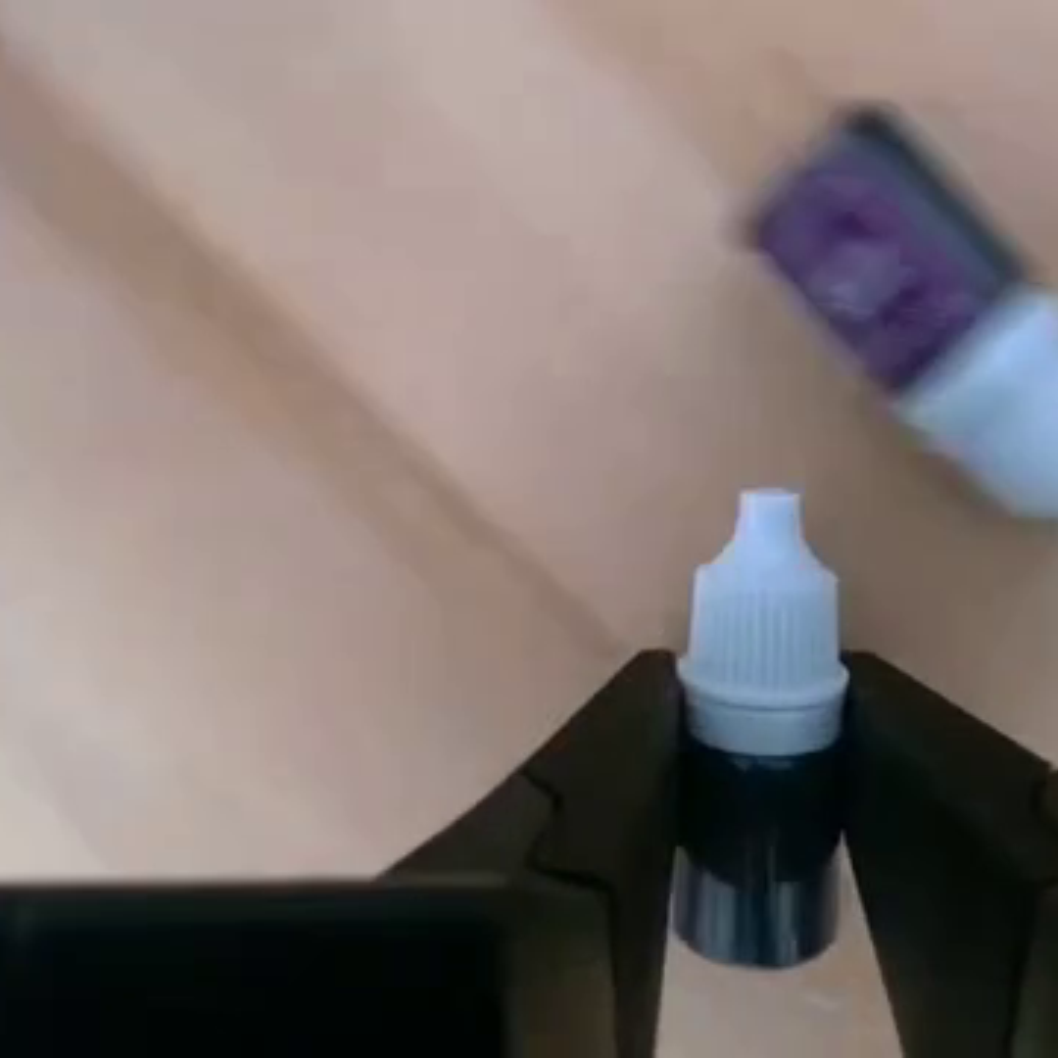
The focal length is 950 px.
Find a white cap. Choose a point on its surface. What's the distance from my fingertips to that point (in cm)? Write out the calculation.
Where the fingertips would meet: at (760, 703), depth ≈ 11.0 cm
White cap: at (759, 665), depth ≈ 9.1 cm
Forward = object depth − fingertip depth = 9.1 − 11.0 = -1.9 cm
Right of the fingertips ≈ -0.2 cm
Down from the fingertips ≈ -0.7 cm
Total distance = √(forward² + right² + down²) = √((-1.9)² + (-0.2)² + (-0.7)²) = 2.0 cm
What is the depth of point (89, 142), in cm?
10.7
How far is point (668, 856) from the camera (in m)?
0.09
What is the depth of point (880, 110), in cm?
9.3
